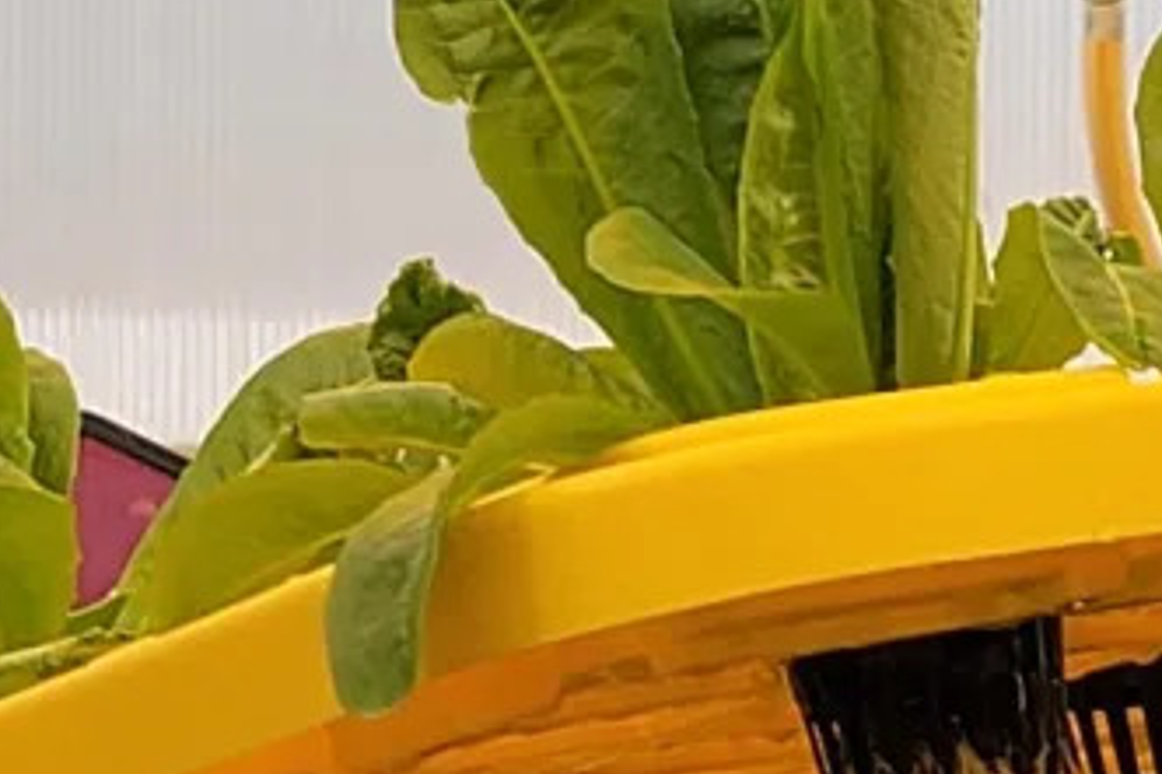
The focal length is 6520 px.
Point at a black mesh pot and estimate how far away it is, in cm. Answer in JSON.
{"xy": [936, 709], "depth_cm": 117.8}
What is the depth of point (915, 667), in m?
1.18
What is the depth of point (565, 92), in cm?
121.7
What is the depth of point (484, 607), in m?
1.11
